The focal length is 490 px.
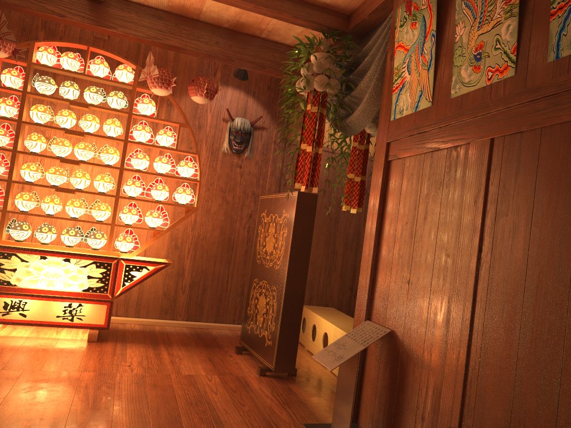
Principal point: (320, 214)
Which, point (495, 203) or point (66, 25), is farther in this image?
point (66, 25)

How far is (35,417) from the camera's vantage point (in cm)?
217

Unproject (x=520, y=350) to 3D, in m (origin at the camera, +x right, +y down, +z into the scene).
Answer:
(0.65, 0.44, 1.61)

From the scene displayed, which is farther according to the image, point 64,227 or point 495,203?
point 64,227

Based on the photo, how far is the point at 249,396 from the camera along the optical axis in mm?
2834

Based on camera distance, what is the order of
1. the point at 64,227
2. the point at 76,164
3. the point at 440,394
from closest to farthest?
the point at 440,394, the point at 76,164, the point at 64,227

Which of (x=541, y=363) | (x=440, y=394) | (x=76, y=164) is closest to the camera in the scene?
(x=541, y=363)

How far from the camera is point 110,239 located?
380 cm

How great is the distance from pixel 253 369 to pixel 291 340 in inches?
15.3

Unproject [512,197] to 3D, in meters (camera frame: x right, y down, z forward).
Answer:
(0.68, -0.06, 1.74)

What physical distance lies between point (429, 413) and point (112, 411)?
1485 mm

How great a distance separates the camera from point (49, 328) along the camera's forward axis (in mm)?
3805

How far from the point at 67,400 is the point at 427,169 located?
6.80 feet

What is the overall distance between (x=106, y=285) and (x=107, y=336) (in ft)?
1.41

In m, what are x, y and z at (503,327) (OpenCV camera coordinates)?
(0.63, 0.39, 1.69)

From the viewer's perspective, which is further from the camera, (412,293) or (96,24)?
(96,24)

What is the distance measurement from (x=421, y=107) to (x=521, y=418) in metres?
1.40

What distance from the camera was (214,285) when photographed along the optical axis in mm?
4708

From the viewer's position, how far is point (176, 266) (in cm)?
458

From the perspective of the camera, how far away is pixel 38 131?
13.7 feet

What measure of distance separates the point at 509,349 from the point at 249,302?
98.4 inches

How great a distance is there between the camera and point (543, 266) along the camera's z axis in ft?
5.14

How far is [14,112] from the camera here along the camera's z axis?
361cm
